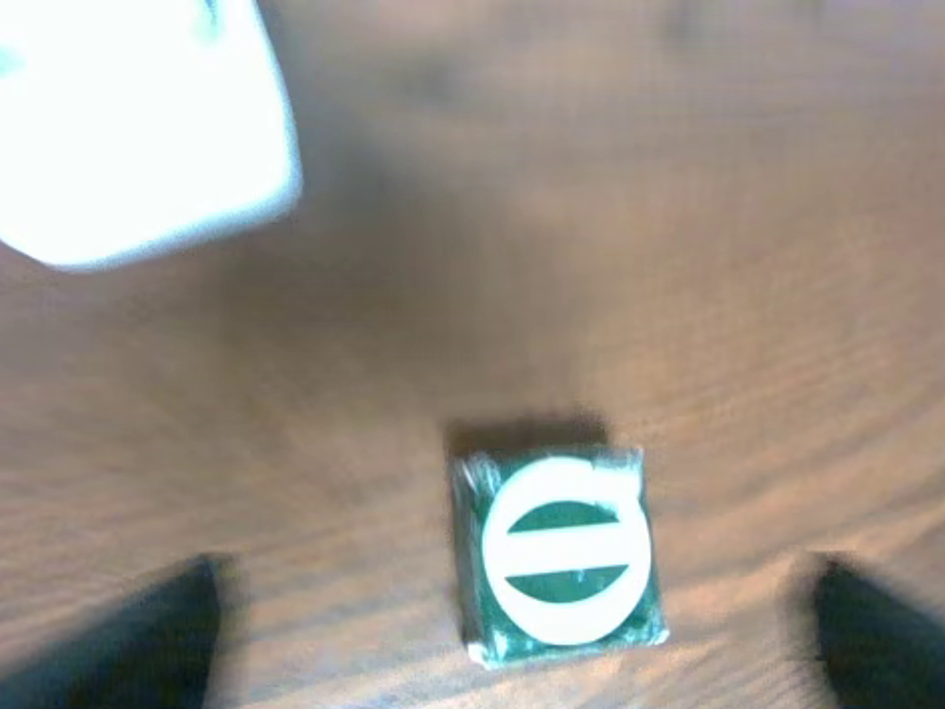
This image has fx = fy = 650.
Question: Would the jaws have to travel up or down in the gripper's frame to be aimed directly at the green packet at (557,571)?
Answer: down

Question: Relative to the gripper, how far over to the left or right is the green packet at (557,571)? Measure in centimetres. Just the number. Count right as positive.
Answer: 1.5

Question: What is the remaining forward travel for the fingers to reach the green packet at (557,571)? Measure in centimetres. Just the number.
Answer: 8.4

